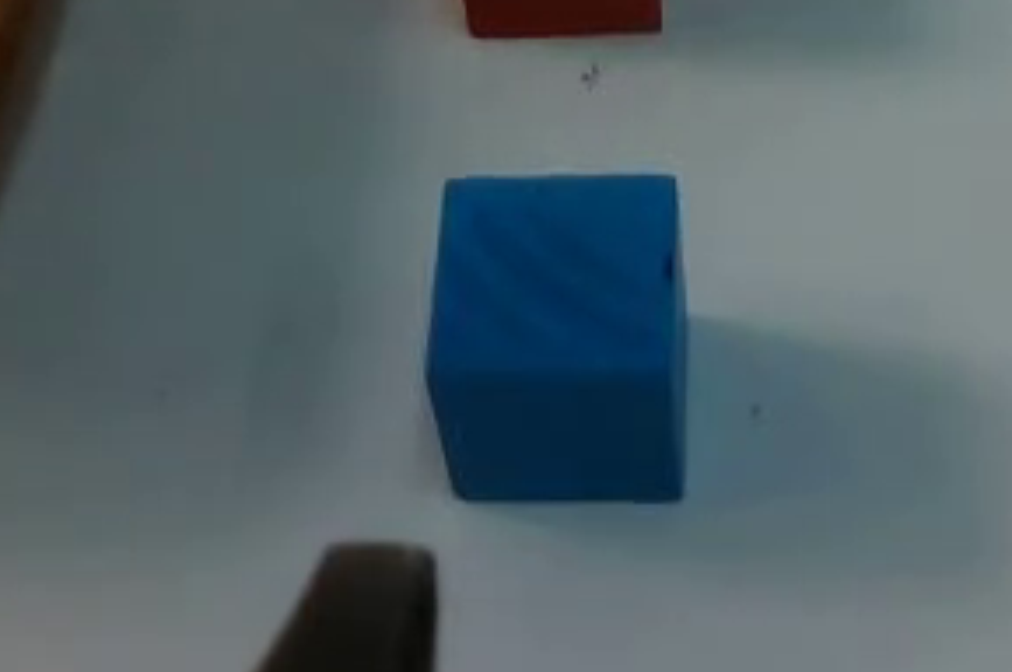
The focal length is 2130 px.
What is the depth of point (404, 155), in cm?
52.2
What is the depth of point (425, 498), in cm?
45.8
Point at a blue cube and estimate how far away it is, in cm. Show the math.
Position in the image: (562, 330)
Opposite edges: (555, 176), (555, 502)
Size in the image = 502 − 176 = 326 px
Real size ≈ 7.0 cm
Depth = focal length × real size / size in the image = 2130 × 7.0 / 326 = 45.7 cm
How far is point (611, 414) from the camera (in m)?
0.425
